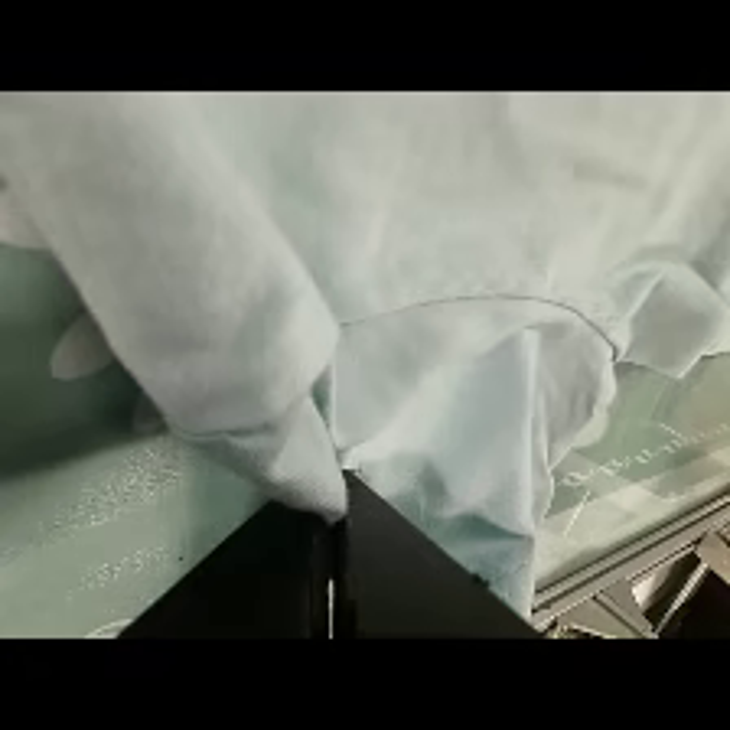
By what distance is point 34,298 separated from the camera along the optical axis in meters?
0.123

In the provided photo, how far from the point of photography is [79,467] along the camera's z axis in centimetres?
14.9

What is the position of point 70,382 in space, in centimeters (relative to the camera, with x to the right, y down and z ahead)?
(-4.7, 0.1, 13.6)

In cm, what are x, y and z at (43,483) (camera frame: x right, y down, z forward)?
(-5.5, 2.0, 14.5)

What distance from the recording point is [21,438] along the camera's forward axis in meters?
0.137

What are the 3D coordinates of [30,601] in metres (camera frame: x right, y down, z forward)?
(-0.063, 0.045, 0.159)

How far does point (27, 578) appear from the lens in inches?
6.11

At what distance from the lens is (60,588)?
0.162 m

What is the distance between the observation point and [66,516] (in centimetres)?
15.3

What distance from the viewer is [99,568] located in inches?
6.58

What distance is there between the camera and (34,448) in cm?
14.0

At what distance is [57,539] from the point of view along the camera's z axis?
155mm
